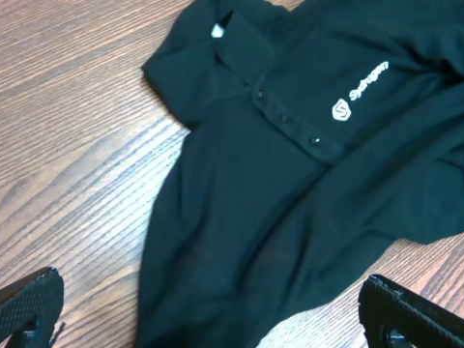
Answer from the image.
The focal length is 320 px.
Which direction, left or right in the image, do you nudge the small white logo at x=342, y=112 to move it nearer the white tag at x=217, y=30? left
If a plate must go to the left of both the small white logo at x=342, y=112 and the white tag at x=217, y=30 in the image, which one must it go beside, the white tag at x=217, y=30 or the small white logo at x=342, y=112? the white tag
